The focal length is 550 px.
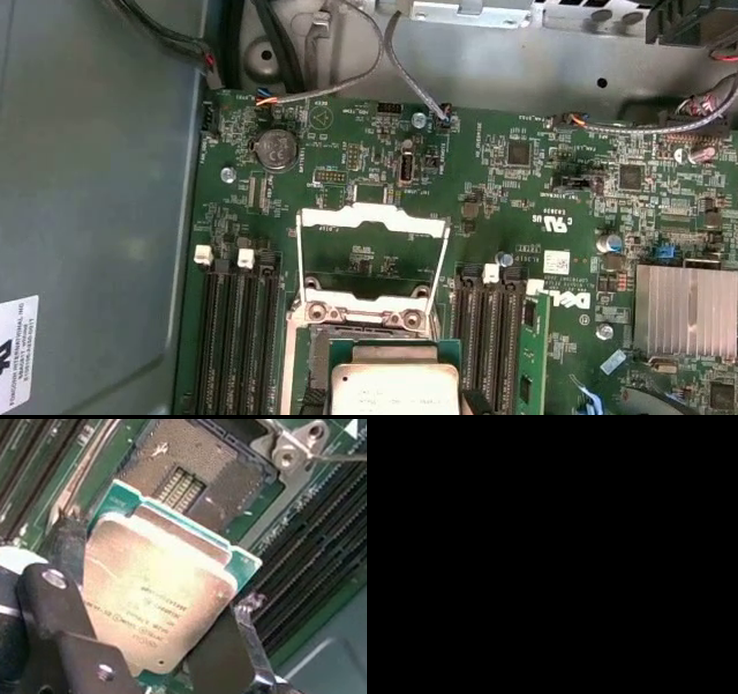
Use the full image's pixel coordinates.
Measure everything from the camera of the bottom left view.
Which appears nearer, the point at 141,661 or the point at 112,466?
the point at 141,661

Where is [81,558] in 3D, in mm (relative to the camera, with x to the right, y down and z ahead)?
(-23, 0, 123)

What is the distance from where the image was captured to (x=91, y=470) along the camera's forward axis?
0.208 metres

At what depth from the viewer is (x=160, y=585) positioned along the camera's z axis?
0.144m

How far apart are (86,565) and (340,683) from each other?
13.4cm

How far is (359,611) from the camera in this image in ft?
0.794

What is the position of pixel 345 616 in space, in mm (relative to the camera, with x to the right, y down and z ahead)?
(69, 26, 246)

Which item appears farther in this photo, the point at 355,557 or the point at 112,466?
the point at 355,557

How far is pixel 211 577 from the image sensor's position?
0.144 metres

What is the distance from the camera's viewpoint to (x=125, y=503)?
0.136 meters

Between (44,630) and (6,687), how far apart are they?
22 mm

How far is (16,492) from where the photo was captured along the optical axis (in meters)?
0.207

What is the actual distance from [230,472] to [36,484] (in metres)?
0.074

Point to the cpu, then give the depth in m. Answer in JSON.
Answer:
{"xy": [164, 598], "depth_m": 0.146}

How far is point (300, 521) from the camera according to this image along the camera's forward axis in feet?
0.736

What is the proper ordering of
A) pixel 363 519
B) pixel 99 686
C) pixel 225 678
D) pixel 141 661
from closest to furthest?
pixel 99 686 < pixel 225 678 < pixel 141 661 < pixel 363 519

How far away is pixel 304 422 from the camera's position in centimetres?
21.2

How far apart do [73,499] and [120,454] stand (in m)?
0.025
